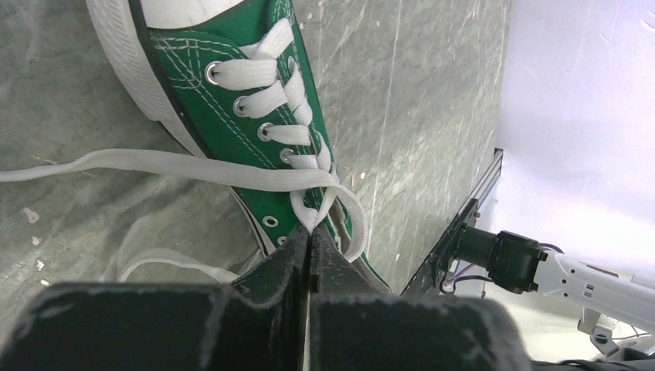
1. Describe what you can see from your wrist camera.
A green canvas shoe with white laces lies on a scuffed grey surface, with the loose lace ends trailing near the tips of your dark gripper. On the right, part of another robot arm in white and black is visible beside a dark rail at the edge of the surface. Beyond that is a pale, whitish background.
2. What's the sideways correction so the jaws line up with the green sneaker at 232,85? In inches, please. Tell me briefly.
I'd say 1.2 inches left.
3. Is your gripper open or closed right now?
Closed, or very nearly so.
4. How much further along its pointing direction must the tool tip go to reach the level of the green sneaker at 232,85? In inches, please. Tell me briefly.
Around 1.3 inches to go.
